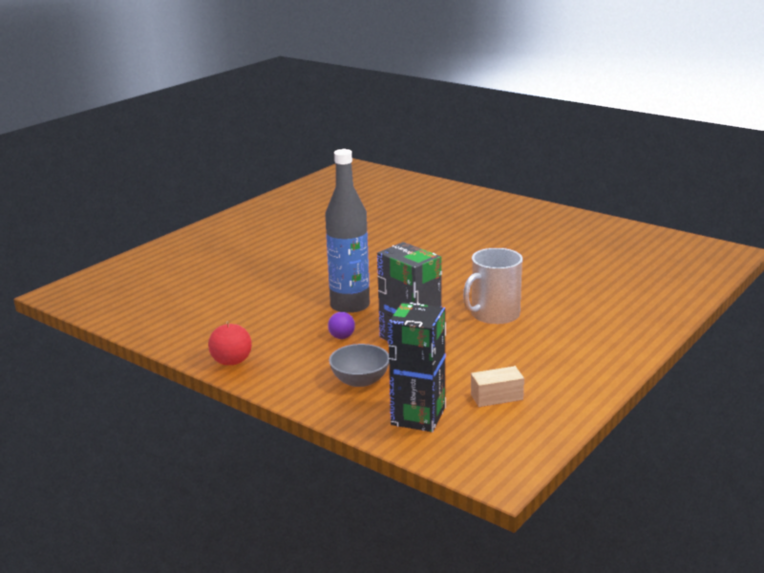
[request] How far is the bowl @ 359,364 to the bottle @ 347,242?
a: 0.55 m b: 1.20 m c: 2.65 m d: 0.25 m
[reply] d
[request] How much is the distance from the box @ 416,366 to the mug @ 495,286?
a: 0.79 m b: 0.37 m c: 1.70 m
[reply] b
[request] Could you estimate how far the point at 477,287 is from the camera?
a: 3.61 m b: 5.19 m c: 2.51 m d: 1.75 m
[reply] d
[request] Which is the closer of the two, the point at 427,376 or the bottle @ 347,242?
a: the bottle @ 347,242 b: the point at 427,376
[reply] b
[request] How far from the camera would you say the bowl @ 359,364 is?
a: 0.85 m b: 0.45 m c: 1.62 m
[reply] c
